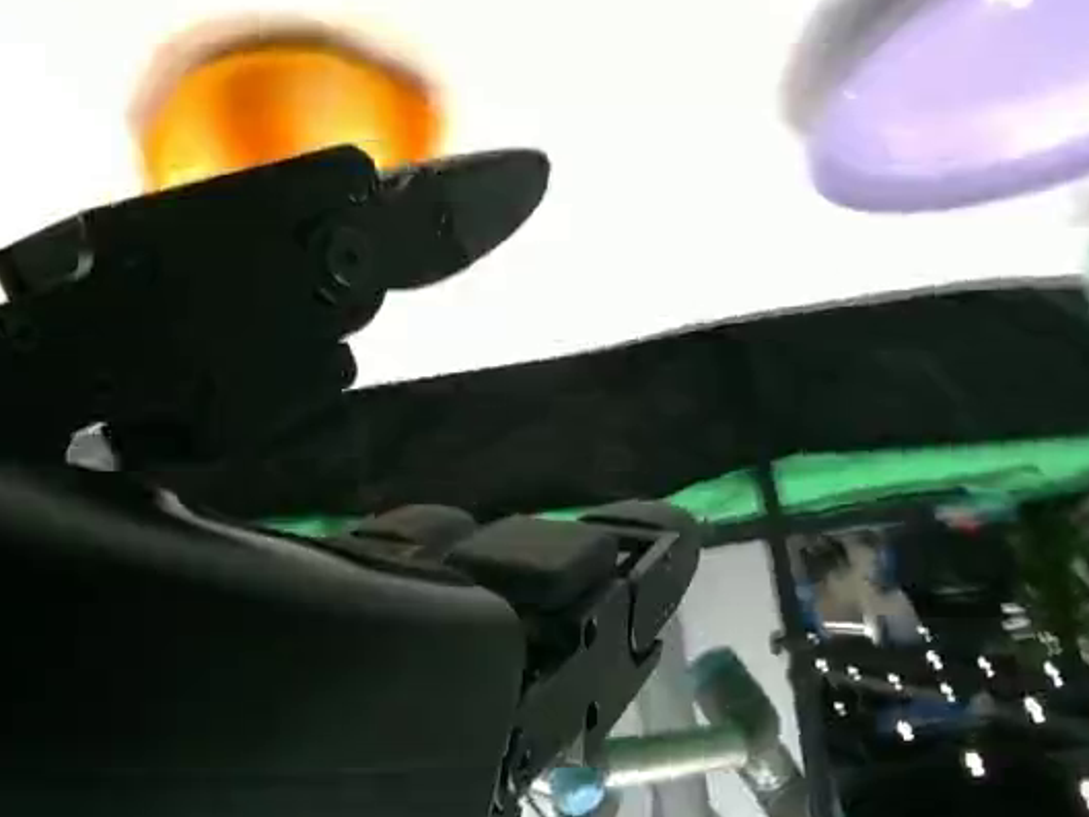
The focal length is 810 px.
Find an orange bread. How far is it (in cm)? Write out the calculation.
Location: (285, 101)
Edge pixels: (143, 121), (430, 95)
Apparent size = sqrt((430 - 143)**2 + (121 - 95)**2) = 288 px
True size ~ 9.5 cm
Depth = focal length * true size / apparent size = 810 * 9.5 / 288 = 26.7 cm
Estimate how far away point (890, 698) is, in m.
4.694
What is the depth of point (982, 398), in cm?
89.0
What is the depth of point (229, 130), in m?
0.252
